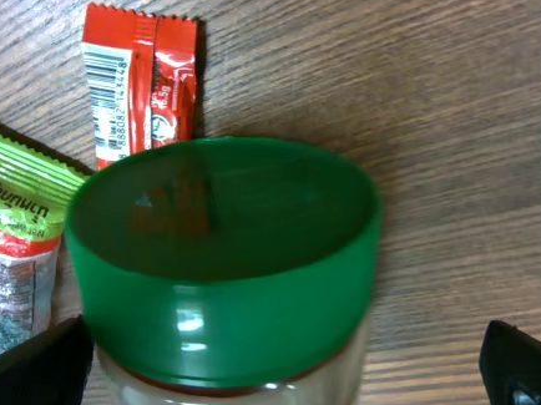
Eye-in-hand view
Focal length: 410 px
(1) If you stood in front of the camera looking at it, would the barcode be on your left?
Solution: no
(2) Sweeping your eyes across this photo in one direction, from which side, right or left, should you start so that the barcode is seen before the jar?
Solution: left
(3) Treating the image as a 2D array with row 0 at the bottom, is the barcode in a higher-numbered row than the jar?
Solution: yes
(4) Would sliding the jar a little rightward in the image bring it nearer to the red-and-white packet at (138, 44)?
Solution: no
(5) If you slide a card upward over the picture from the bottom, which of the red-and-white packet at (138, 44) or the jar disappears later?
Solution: the red-and-white packet
